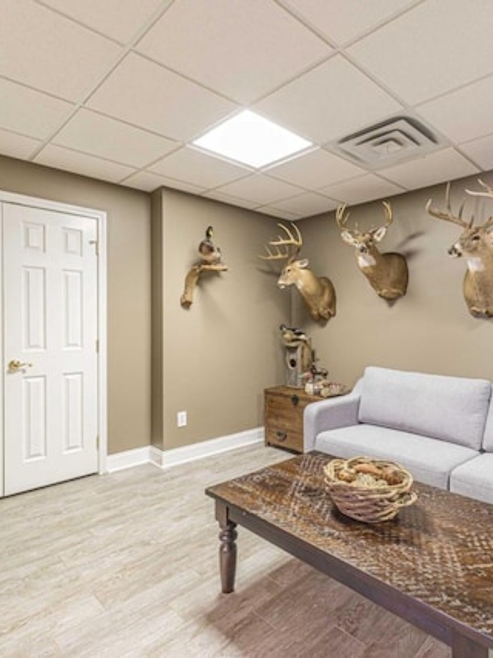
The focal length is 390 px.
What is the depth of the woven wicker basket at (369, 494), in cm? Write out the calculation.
Endpoints: (325, 491), (414, 491)
True size ≈ 34.9 cm
Size in the image = 414 - 325 = 89 px
Distance from the camera = focal length × true size / size in the image = 390 × 34.9 / 89 = 152.9 cm
